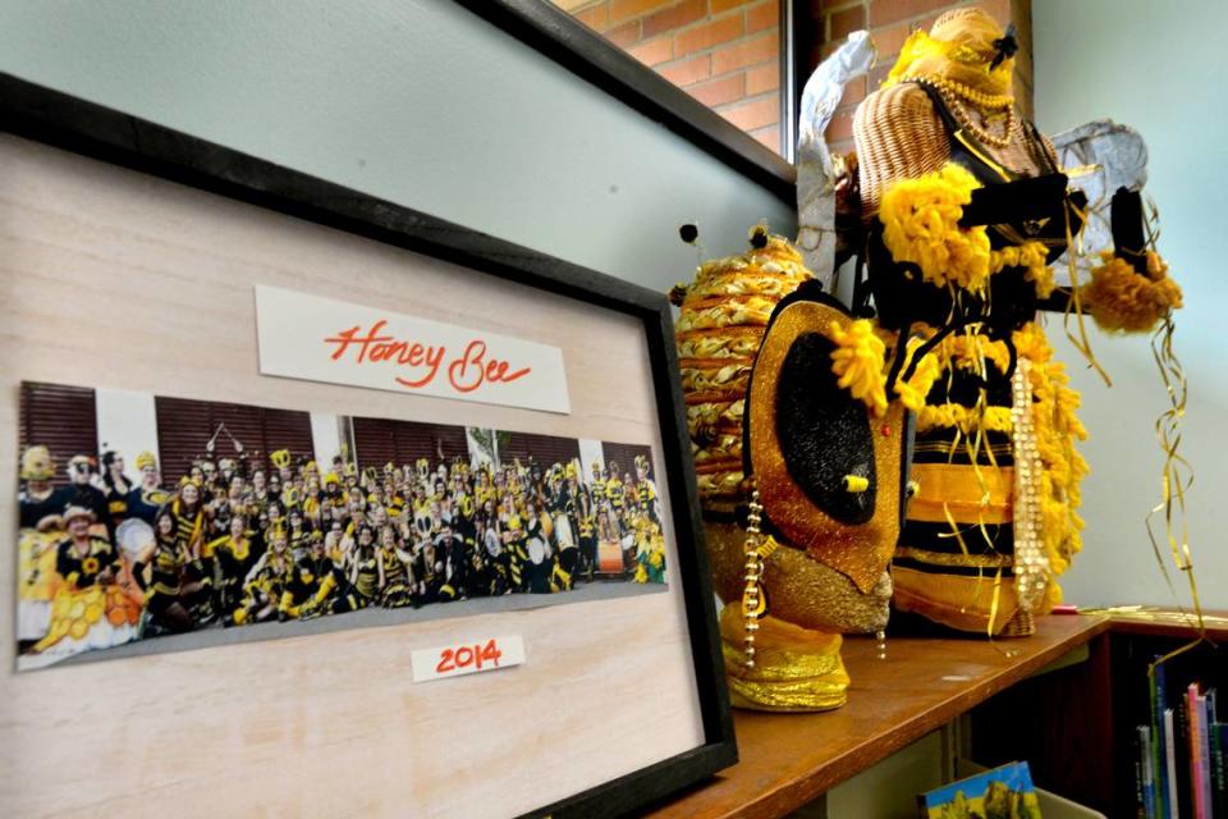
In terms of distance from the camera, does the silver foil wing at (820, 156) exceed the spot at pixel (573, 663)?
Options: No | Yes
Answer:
Yes
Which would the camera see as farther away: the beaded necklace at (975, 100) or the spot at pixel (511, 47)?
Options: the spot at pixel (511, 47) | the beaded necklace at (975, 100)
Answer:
the beaded necklace at (975, 100)
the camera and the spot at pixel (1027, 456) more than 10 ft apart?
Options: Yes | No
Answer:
No
